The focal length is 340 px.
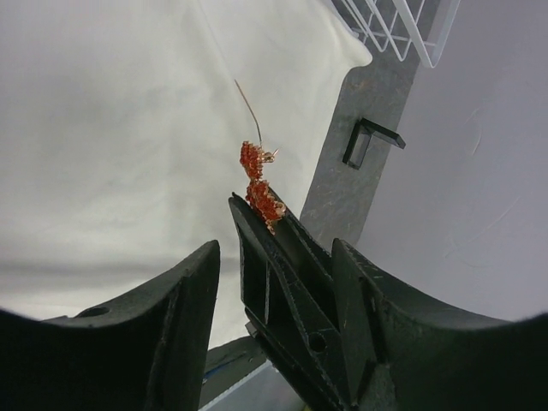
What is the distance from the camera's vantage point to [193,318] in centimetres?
10.3

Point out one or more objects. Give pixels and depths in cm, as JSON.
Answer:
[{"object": "brooch", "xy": [259, 190], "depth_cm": 15.7}, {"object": "garment", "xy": [111, 128], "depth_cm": 22.3}]

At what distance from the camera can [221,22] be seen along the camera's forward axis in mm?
264

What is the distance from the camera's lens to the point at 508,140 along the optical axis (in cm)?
68.1

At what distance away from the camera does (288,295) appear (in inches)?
6.37

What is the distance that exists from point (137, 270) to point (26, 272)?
8.4 cm

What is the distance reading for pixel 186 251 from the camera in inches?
12.66

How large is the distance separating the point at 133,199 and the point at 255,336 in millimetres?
138

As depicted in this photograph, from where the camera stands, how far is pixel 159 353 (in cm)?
7.5

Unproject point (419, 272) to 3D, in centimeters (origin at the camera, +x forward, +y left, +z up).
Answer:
(77.6, -32.6, -15.3)

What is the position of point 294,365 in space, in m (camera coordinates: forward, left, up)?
(0.184, -0.009, -0.087)

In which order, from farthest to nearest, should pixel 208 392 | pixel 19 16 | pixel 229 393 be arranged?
pixel 229 393 → pixel 208 392 → pixel 19 16

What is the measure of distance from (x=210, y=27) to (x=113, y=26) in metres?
0.076

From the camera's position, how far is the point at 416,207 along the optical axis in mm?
776

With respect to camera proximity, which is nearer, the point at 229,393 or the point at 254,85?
the point at 254,85

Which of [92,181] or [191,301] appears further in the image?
[92,181]

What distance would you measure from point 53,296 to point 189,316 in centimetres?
16.7

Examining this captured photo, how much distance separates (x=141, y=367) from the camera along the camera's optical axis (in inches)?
2.56
